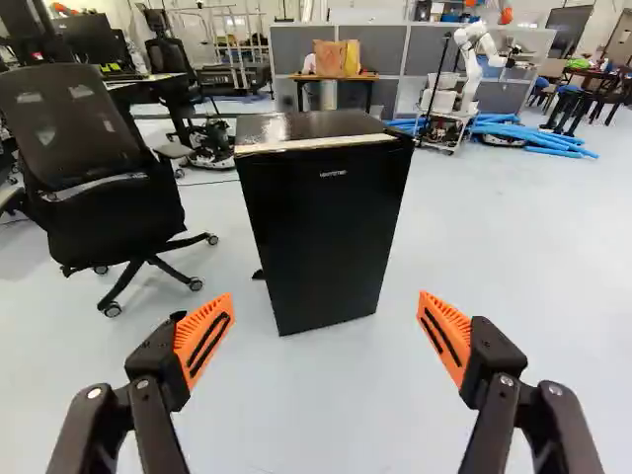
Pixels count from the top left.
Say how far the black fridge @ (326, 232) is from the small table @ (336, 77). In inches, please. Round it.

roughly 99 inches

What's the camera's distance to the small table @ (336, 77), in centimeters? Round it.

roughly 250 centimeters

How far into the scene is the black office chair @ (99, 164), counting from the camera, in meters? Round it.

roughly 0.91 meters

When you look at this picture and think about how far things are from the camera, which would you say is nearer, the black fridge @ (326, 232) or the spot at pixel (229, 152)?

the black fridge @ (326, 232)

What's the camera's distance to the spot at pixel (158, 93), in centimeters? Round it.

roughly 173 centimeters

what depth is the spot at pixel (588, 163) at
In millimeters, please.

roughly 2512 millimeters

